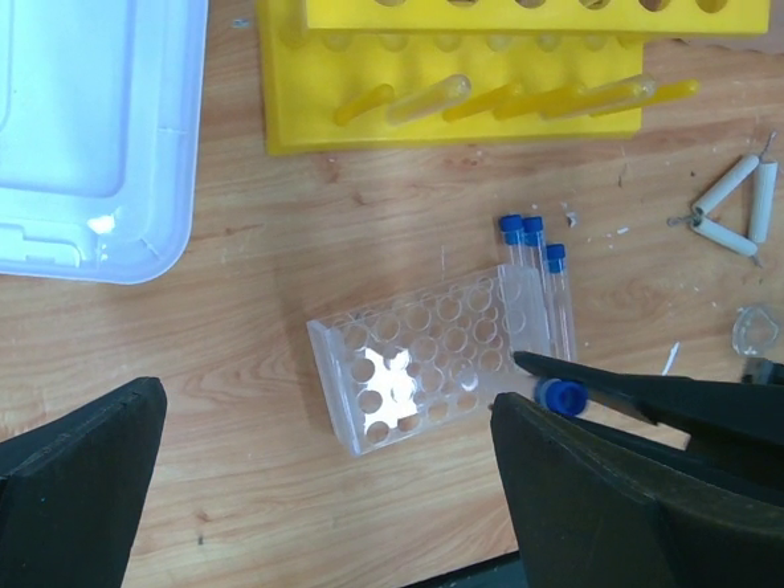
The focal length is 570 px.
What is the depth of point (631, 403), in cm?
18.8
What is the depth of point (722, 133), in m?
0.39
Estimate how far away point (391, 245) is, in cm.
33.9
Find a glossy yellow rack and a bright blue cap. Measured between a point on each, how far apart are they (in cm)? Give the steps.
Glossy yellow rack: at (393, 73), depth ~ 30.8 cm
Bright blue cap: at (562, 396), depth ~ 20.1 cm
Difference across the image ~ 16.8 cm
Depth difference = 30.8 - 20.1 = 10.7 cm
Straight-line distance = sqrt(difference across the image**2 + depth difference**2) = sqrt(16.8**2 + 10.7**2) = 19.9 cm
